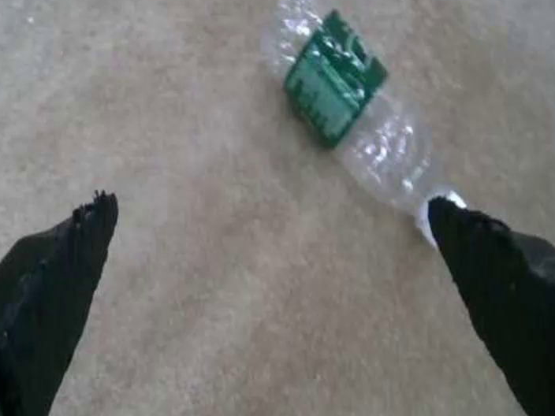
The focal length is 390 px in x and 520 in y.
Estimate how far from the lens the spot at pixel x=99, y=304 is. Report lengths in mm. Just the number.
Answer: 249
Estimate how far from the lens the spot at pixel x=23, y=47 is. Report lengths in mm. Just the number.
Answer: 279
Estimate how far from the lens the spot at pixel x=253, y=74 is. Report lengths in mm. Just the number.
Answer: 318
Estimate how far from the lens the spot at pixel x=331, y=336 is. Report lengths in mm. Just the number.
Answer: 281
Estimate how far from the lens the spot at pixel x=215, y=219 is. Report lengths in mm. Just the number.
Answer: 282
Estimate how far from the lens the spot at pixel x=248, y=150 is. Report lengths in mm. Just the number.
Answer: 301
